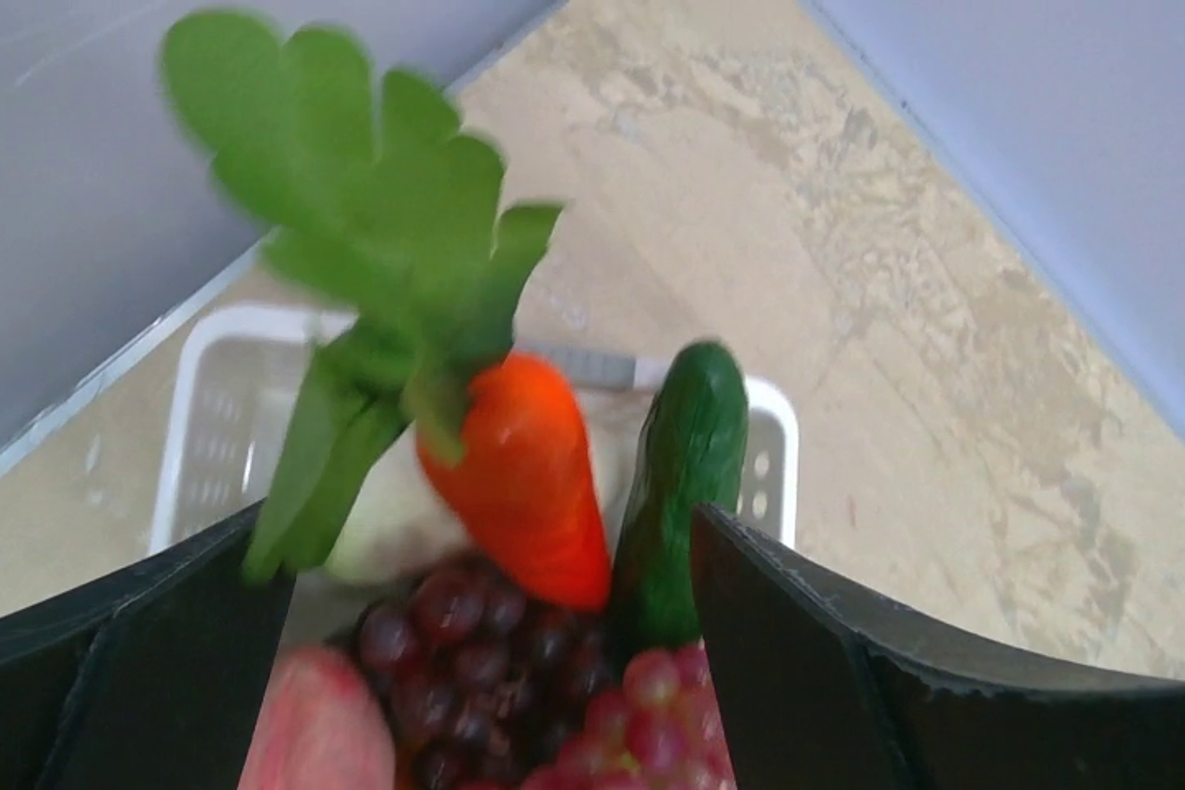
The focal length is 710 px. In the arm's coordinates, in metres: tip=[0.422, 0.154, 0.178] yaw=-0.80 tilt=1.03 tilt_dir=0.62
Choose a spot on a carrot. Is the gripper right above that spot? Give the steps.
Carrot: at (515, 489)
Spot straight below the gripper: (460, 517)
Gap right in the image ~ 0.012 m
Gap up in the image ~ 0.007 m
Image right, in the arm's axes = (cos(yaw), sin(yaw)) = (cos(-0.80), sin(-0.80)) = (0.697, -0.717)
Image up, in the arm's axes = (-sin(yaw), cos(yaw)) = (0.717, 0.697)
Move = gap right * image right + gap up * image up = 0.012 * (0.697, -0.717) + 0.007 * (0.717, 0.697) = (0.013, -0.004) m
New position = tip + move = (0.422, 0.154) + (0.013, -0.004) = (0.435, 0.150) m
Length of the move = sqrt(0.013**2 + (-0.004)**2) = 0.014 m
Lined up (within 0.02 m)? 0.014 < 0.02, so yes
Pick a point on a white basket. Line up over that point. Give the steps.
White basket: at (244, 353)
Spot straight below the gripper: (460, 517)
Gap right in the image ~ -0.063 m
Gap up in the image ~ 0.050 m
Image right, in the arm's axes = (cos(yaw), sin(yaw)) = (cos(-0.80), sin(-0.80)) = (0.697, -0.717)
Image up, in the arm's axes = (-sin(yaw), cos(yaw)) = (0.717, 0.697)
Move = gap right * image right + gap up * image up = -0.063 * (0.697, -0.717) + 0.050 * (0.717, 0.697) = (-0.008, 0.080) m
New position = tip + move = (0.422, 0.154) + (-0.008, 0.080) = (0.414, 0.234) m
Length of the move = sqrt((-0.008)**2 + 0.080**2) = 0.080 m
Already lined up (within 0.02 m)? 0.080 >= 0.02, so no
